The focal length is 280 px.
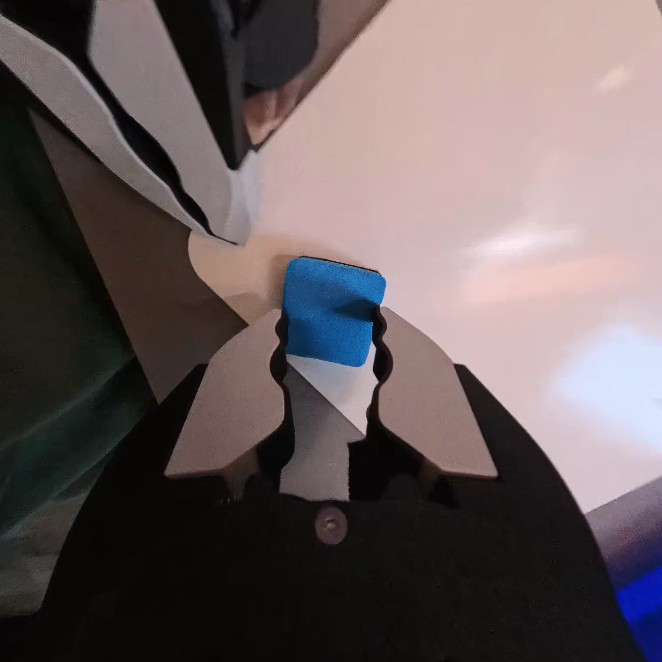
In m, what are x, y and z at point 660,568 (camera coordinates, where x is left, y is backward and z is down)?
(-0.258, -0.218, 0.186)

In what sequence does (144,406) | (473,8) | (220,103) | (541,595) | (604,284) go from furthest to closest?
1. (144,406)
2. (604,284)
3. (473,8)
4. (220,103)
5. (541,595)

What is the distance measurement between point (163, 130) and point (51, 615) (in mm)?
113

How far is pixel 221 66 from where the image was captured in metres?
0.064

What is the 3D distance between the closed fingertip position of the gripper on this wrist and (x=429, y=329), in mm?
63

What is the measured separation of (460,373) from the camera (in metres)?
0.089

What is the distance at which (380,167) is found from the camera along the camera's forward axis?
139 millimetres

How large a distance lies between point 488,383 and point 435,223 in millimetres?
104

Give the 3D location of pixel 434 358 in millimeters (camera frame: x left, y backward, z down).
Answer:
(-36, -96, 9)

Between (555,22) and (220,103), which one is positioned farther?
(555,22)

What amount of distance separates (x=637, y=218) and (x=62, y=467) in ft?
1.280

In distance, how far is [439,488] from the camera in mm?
62

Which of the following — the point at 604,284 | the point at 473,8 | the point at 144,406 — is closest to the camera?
the point at 473,8

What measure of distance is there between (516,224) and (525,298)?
4.1 cm

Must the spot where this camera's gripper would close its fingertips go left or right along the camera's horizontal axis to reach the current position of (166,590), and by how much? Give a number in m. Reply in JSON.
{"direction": "left", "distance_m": 0.025}

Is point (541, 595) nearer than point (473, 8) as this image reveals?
Yes

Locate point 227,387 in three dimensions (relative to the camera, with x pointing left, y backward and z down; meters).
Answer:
(0.031, -0.084, 0.017)

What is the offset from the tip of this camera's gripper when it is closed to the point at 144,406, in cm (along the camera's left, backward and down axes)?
(14.2, -6.8, 6.6)

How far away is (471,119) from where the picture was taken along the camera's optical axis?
0.430 ft

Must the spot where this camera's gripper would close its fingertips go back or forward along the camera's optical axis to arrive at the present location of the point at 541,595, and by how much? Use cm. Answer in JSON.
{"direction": "back", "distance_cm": 10.3}

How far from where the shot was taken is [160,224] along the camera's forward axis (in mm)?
151

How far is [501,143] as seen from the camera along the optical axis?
13.4 cm

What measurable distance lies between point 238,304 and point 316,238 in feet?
0.196

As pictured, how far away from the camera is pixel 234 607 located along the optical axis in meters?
0.041

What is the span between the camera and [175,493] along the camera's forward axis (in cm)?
5.8

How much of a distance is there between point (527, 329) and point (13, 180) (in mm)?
279

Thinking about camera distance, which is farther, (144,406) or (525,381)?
(144,406)
